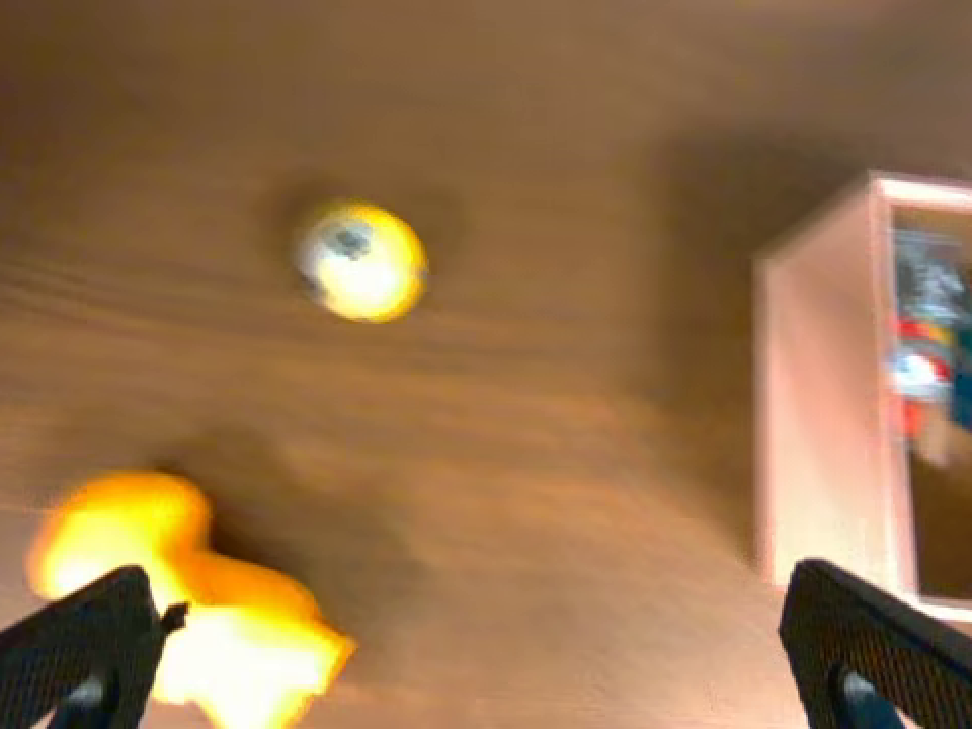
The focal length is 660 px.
If you guide a person facing the camera toward the orange toy by clock directions, with 12 straight ahead, is it closer to 9 o'clock or 3 o'clock?
3 o'clock
On which side of the yellow ball, right or left as the camera sees it, should a brace go so it doesn't tip when the gripper pushes it sideways?
left
If this photo were printed mirror-reversed across a two-page spread, which page would the orange toy be on, left or right?
right
Suppose a haze effect is added that grows stronger toward the bottom of the picture; which of the yellow ball or the orange toy looks hazier?
the orange toy
If the yellow ball were moved to the opposite side of the gripper, would it then be to the left of the gripper from the camera's view?
no
